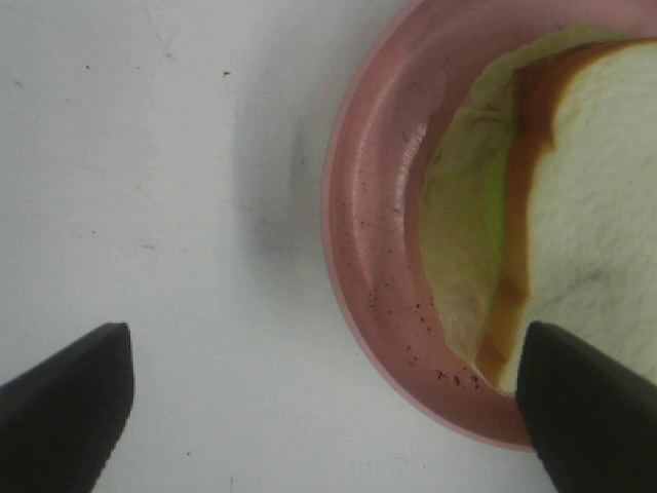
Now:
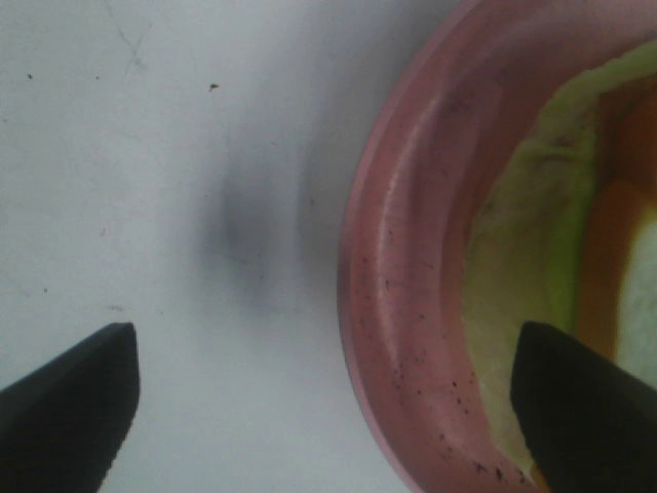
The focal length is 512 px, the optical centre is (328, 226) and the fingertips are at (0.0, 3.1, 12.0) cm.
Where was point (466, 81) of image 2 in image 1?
[418, 65]
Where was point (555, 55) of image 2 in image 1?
[485, 45]
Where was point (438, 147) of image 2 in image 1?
[399, 116]
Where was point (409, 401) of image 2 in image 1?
[381, 318]
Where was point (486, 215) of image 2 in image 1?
[434, 165]
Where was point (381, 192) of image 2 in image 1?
[354, 151]
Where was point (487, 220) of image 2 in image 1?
[435, 169]
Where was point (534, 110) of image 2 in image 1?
[468, 84]
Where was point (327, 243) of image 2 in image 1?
[315, 194]
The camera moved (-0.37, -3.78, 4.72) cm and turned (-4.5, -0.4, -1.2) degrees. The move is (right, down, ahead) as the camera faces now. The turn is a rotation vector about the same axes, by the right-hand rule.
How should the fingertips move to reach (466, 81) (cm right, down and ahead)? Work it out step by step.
In image 1: (418, 65)
Lens distortion: small
With the camera's turn undone = (418, 65) rotated by (4.5, 0.4, 1.2) degrees = (428, 21)
Disparity in y = 21 - 81 = -60 px
Pixels from centre = 21 - 226 = -205 px
Depth = (focal length × move down - pixels from centre × move ahead) / disparity = (512 × (-3.78) - (-205) × 4.72) / (-60) = (-1935.36 - (-967.6)) / (-60) = -967.76 / (-60) = 16.1 cm
Right of the camera = (x - centre x) × depth / focal length = (466 - 328) × 16.1 / 512 = 4.3 cm
Down from the camera = (y - centre y) × depth / focal length = (81 - 226) × 16.1 / 512 = -4.6 cm
From the fingertips = (right, down, depth) - fingertips = (4.3, -4.6, 16.1) - (0.0, 3.1, 12.0) = (4.3, -7.7, 4.1) cm
Would closing now pinch that exact spot? no
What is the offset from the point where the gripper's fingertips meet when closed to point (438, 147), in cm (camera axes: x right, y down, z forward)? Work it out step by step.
In image 1: (399, 116)
Lens distortion: small
With the camera's turn undone = (399, 116) rotated by (4.5, 0.4, 1.2) degrees = (407, 75)
Disparity in y = 75 - 147 = -72 px
Pixels from centre = 75 - 226 = -151 px
Depth = (focal length × move down - pixels from centre × move ahead) / disparity = (512 × (-3.78) - (-151) × 4.72) / (-72) = (-1935.36 - (-712.72)) / (-72) = -1222.64 / (-72) = 17.0 cm
Right of the camera = (x - centre x) × depth / focal length = (438 - 328) × 17.0 / 512 = 3.7 cm
Down from the camera = (y - centre y) × depth / focal length = (147 - 226) × 17.0 / 512 = -2.6 cm
From the fingertips = (right, down, depth) - fingertips = (3.7, -2.6, 17.0) - (0.0, 3.1, 12.0) = (3.7, -5.7, 5.0) cm
Would closing now pinch that exact spot? no
